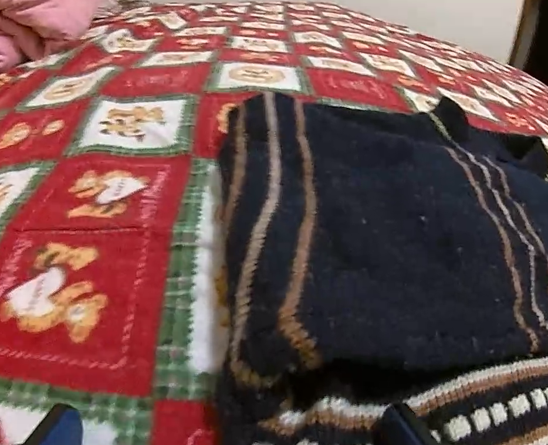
Give a pixel on the bed, and its distance along the optical axis in millimetres. [51, 232], 158 millimetres
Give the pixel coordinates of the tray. can't see any tray
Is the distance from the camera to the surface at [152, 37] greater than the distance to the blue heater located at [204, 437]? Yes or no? blue heater not found
